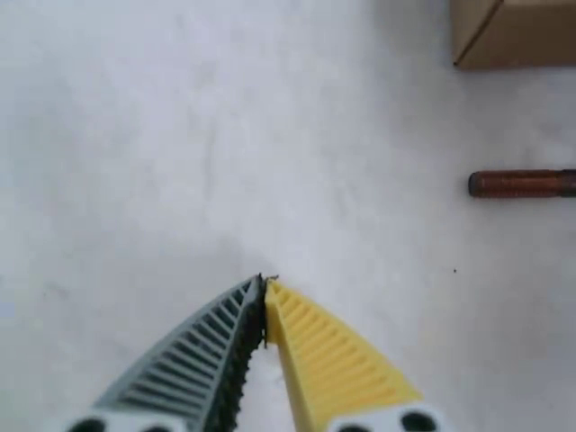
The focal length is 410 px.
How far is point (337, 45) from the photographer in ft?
0.501

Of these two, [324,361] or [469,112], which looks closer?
[324,361]

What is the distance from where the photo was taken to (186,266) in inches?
5.76

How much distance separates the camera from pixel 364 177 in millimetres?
145

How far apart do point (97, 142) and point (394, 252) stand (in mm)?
118

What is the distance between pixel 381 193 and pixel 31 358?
0.456ft

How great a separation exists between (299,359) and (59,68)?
0.483ft

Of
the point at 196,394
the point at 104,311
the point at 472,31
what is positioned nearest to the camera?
the point at 196,394

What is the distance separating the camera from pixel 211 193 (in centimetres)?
14.9

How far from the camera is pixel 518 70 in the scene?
0.476 feet

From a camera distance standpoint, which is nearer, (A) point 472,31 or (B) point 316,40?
(A) point 472,31

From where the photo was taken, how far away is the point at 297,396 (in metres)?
0.091

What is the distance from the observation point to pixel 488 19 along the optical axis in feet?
0.382

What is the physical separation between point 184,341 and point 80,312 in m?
0.070

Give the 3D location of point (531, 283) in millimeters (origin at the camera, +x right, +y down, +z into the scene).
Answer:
(80, 22, 135)

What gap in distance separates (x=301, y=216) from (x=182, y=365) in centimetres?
6.9

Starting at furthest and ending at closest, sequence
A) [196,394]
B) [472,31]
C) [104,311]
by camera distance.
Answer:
[104,311]
[472,31]
[196,394]

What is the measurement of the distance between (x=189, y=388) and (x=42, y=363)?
94 millimetres

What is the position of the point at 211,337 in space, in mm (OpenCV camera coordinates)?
(-19, 30, 102)

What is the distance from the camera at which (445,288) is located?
13.7cm

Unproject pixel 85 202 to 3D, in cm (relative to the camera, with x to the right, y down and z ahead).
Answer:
(-7.6, -0.5, 15.3)

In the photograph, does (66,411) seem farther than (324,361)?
Yes

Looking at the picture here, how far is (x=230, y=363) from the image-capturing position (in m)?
0.096
